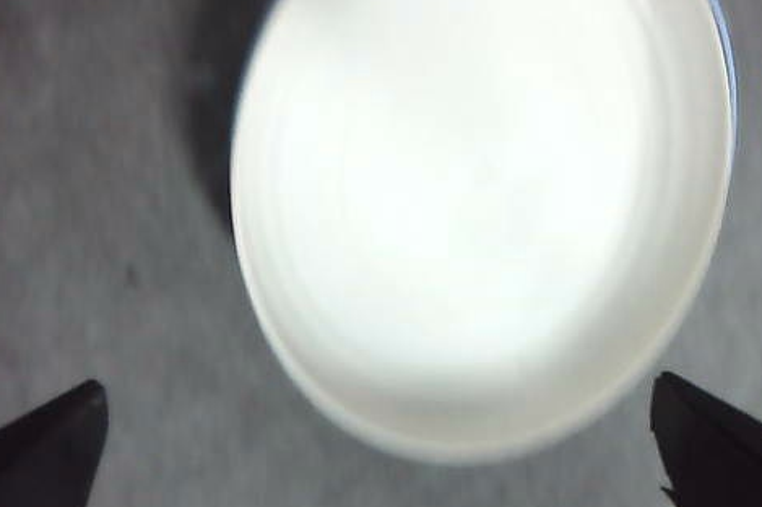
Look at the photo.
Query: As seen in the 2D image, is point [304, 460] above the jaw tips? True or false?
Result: False.
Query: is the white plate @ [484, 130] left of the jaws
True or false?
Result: false
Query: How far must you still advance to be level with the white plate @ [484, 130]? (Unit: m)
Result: Around 0.158m to go.
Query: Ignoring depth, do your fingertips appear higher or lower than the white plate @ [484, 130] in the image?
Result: In the image, the fingertips appear lower than the white plate @ [484, 130].
